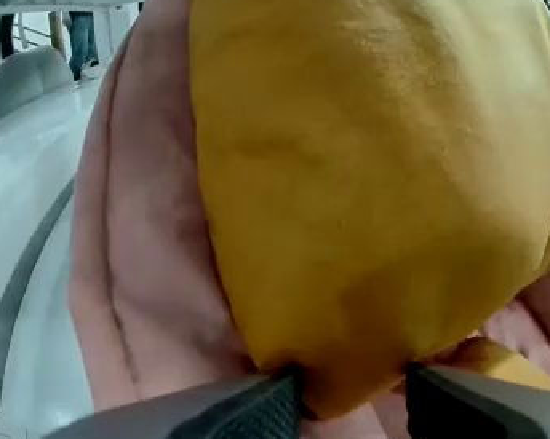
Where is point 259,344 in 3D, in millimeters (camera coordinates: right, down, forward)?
(-9, 55, 101)

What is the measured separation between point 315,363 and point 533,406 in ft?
0.27

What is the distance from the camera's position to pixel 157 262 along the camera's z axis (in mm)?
97

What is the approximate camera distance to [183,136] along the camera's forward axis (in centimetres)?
11.6

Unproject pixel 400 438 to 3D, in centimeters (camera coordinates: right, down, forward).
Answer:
(8.0, 16.2, 11.7)

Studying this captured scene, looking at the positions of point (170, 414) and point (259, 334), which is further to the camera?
point (259, 334)

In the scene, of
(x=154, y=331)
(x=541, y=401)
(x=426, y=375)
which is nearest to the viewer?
(x=541, y=401)

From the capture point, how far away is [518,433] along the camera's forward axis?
20 mm

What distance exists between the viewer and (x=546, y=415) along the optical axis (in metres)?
0.02

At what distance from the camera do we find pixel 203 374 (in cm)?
8.9

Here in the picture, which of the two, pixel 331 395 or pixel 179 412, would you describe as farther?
pixel 331 395

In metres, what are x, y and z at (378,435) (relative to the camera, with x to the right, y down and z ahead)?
(0.059, 0.144, 0.112)

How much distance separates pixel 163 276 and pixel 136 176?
0.141ft

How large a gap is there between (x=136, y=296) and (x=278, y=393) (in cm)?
6.3

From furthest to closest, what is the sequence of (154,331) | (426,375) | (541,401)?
1. (154,331)
2. (426,375)
3. (541,401)

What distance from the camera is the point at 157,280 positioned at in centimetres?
9.5

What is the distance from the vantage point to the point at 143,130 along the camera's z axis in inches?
4.30

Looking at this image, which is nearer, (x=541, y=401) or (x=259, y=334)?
(x=541, y=401)

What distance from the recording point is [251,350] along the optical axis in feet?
0.34

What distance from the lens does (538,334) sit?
0.679 ft

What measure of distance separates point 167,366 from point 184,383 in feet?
0.04

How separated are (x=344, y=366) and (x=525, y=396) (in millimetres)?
70

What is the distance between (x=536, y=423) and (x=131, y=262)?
132 millimetres
